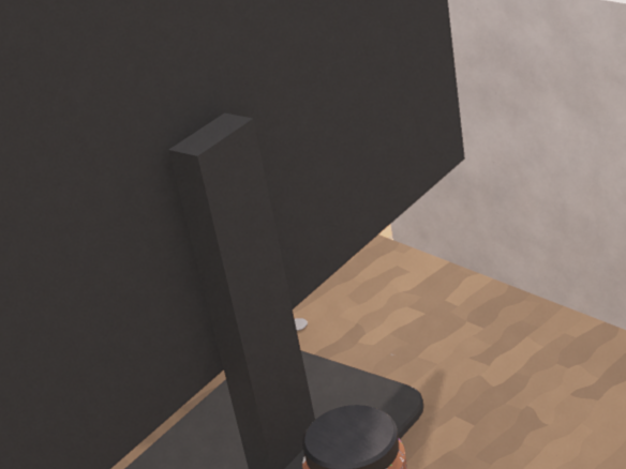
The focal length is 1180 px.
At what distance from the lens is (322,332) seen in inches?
40.96

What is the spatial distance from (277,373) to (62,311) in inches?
7.63

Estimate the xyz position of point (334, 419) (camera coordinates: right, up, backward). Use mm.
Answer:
(14, -117, -748)

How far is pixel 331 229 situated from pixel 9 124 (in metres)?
0.32

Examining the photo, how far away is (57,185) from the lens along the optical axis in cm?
68.8

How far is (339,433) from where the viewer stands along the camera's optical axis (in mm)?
735

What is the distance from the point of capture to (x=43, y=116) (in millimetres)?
669

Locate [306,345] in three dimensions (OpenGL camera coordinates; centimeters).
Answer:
(-0.6, -9.6, -102.8)

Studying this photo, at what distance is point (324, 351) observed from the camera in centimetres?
101.6

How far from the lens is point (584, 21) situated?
1.21m

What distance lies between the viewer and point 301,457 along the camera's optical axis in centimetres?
88.9

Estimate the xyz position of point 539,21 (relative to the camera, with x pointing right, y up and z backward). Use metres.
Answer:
(0.242, 0.227, -1.255)

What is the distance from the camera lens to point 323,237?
90.7 centimetres

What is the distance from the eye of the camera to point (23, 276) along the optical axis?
681 millimetres
